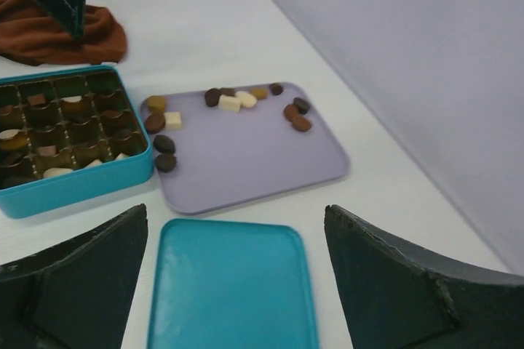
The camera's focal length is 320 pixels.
my fingertips and the teal box at pixel 59,120: how far apart?
[A] 165 cm
[B] 101 cm
[C] 38 cm
[D] 62 cm
Answer:
C
How much more forward travel do the fingers need to be level with the purple tray at pixel 247,160?
[A] 13 cm
[B] 24 cm
Answer:
B
What direction, left or right, puts the gripper in line with the purple tray at pixel 247,160?
[A] left
[B] right
Answer:
B
